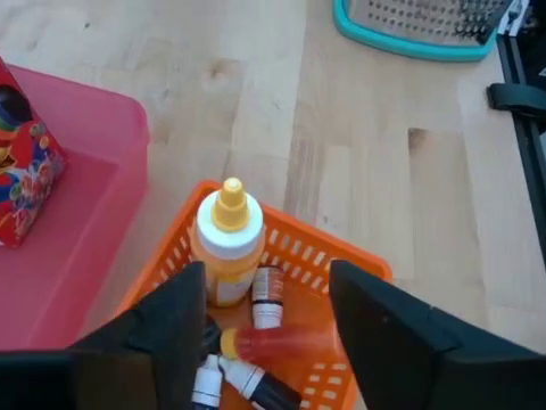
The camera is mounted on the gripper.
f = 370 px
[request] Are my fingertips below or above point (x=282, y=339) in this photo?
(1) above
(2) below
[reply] 1
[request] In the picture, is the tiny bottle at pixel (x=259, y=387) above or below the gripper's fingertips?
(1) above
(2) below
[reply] 2
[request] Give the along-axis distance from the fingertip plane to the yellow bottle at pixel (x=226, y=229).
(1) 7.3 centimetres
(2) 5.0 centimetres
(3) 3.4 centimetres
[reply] 3
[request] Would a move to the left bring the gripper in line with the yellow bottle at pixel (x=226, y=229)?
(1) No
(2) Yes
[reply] 2
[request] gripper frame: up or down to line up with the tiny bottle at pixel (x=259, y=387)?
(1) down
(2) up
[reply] 1
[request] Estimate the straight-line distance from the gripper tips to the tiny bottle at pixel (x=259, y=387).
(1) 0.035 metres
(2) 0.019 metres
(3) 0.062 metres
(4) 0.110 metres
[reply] 4
